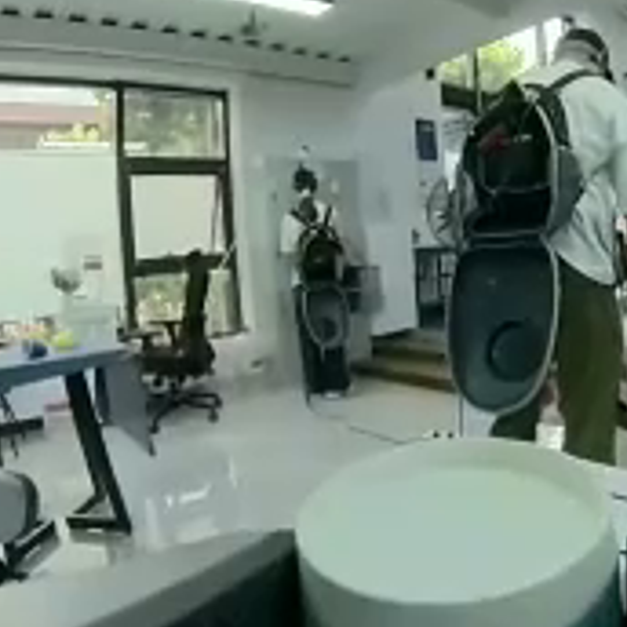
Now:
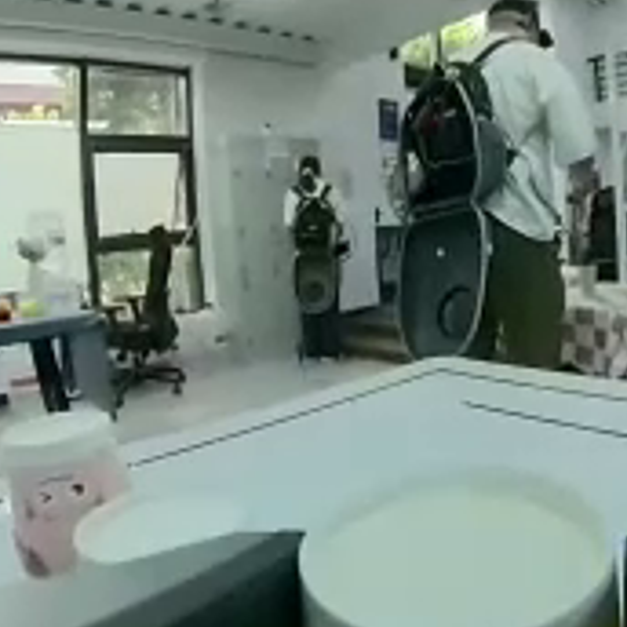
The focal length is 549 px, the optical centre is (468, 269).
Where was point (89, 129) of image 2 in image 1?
[126, 151]
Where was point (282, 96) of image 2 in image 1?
[319, 117]
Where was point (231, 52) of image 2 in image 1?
[267, 74]
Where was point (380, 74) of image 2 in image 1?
[417, 95]
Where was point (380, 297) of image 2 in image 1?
[419, 320]
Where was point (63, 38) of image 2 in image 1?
[99, 61]
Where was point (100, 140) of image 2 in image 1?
[136, 162]
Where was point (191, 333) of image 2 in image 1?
[227, 357]
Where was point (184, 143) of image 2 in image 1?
[220, 166]
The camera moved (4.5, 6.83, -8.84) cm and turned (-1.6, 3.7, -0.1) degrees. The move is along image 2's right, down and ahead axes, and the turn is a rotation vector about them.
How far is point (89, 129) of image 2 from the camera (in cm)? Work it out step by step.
Match in image 1: (126, 151)
Lens distortion: too large to triangulate
Estimated depth ≈ 388.0 cm
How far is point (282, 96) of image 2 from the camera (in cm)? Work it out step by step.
Match in image 1: (319, 117)
Lens distortion: too large to triangulate
Estimated depth ≈ 492.4 cm
